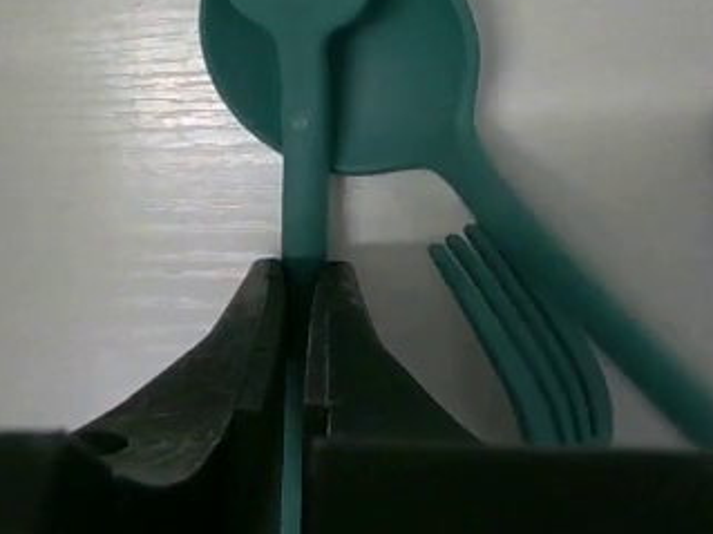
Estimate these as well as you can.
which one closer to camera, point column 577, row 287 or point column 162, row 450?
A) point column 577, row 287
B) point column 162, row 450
B
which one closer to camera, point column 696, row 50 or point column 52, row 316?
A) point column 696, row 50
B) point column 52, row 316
A
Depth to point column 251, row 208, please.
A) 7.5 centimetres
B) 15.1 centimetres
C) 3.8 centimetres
B
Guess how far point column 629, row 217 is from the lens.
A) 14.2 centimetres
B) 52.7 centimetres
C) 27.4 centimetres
A
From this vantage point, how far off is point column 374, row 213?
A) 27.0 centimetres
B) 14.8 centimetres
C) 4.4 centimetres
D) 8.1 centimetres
B
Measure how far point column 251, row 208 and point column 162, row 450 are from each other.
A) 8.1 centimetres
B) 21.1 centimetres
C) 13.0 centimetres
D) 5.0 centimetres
A
